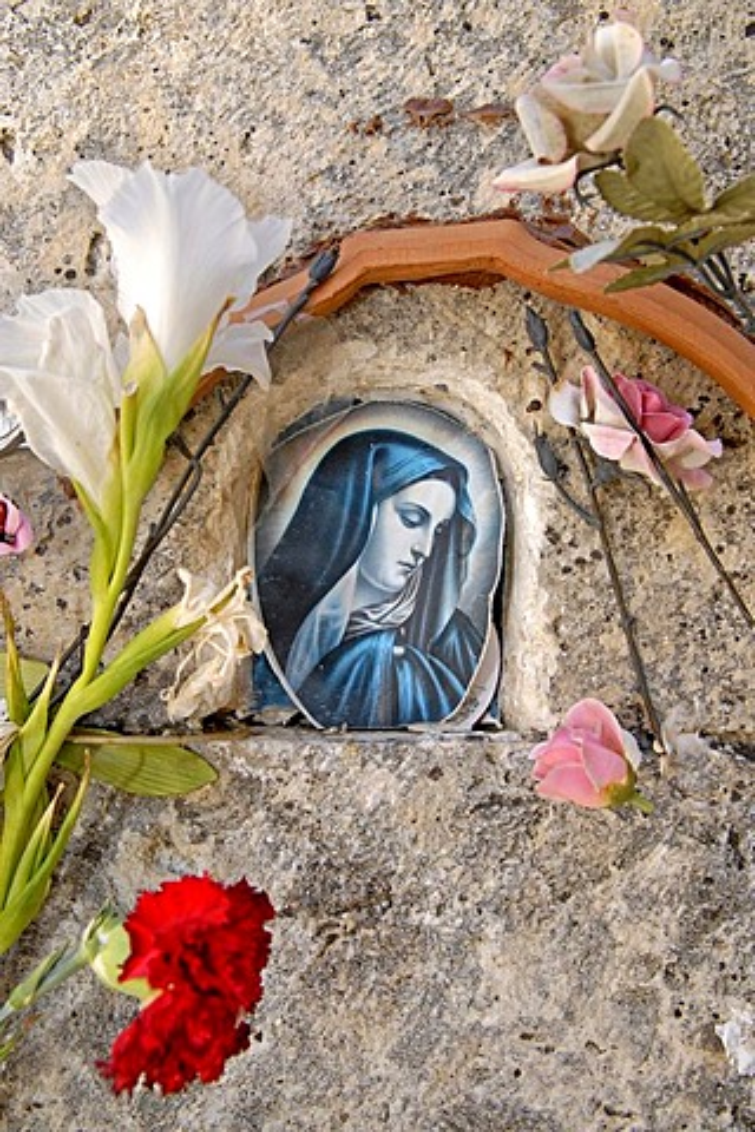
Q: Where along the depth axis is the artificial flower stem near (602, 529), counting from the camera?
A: ~85.7 cm
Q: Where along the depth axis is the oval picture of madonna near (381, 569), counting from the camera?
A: ~90.6 cm
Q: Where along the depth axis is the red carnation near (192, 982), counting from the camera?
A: ~69.2 cm
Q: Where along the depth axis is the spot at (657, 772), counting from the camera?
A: ~85.6 cm
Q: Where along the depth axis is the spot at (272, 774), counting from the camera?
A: ~86.8 cm
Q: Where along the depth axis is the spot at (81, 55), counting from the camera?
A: ~91.0 cm
